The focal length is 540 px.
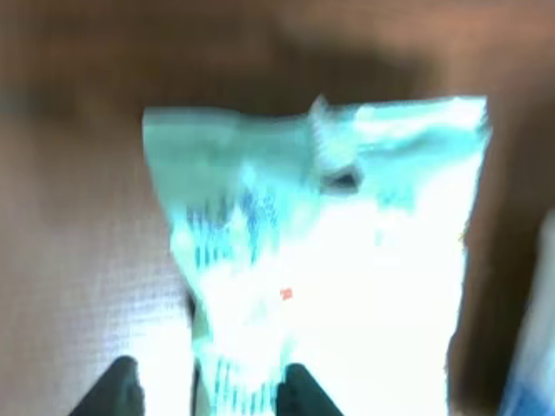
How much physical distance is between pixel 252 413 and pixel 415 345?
0.046 meters

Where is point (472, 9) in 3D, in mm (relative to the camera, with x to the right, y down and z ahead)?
(55, -57, 159)

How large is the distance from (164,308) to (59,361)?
0.112ft

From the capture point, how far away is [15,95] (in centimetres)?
13.5

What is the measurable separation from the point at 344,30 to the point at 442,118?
38 millimetres

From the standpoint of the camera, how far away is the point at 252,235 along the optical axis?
12.4 centimetres

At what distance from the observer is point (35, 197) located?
0.463 feet

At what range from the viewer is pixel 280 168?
12.2 centimetres

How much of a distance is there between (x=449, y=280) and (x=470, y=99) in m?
0.057

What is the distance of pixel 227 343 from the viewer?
0.442ft

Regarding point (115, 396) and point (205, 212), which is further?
point (205, 212)

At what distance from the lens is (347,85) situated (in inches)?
6.10

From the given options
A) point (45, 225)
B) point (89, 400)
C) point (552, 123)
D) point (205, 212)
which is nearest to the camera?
point (89, 400)

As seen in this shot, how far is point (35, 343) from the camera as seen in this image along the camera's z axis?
149mm

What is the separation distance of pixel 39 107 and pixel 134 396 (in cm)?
9.0

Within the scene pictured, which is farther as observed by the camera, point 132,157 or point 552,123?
point 552,123

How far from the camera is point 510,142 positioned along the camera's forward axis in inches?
6.70

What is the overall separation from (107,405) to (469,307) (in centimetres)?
13.5

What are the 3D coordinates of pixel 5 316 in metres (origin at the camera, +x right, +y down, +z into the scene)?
(-0.077, 0.031, 0.146)

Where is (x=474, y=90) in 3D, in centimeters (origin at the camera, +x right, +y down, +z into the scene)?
(5.7, -3.4, 16.4)

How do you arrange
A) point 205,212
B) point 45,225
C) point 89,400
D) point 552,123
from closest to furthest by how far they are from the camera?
point 89,400
point 205,212
point 45,225
point 552,123

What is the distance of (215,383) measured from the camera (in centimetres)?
13.9
